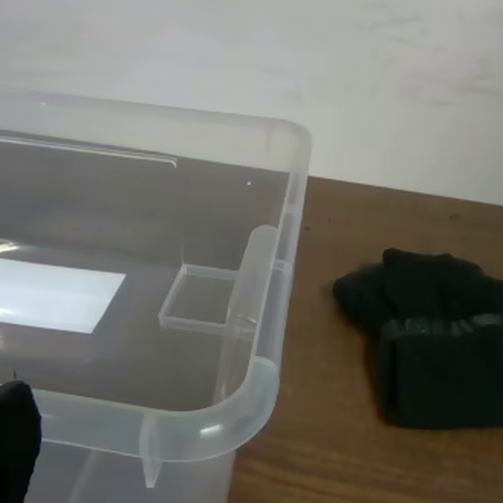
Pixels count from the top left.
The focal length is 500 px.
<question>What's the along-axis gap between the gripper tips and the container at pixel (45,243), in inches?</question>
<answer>12.0</answer>
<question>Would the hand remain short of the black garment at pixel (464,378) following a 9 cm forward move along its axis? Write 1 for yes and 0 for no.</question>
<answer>1</answer>
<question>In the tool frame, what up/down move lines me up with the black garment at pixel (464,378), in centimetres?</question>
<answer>14.4 down</answer>
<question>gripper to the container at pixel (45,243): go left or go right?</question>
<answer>left</answer>
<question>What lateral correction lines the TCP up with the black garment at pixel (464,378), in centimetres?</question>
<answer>11.8 to the right</answer>
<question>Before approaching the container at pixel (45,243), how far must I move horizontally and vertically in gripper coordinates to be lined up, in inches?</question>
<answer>7.8 to the left / 4.6 down</answer>
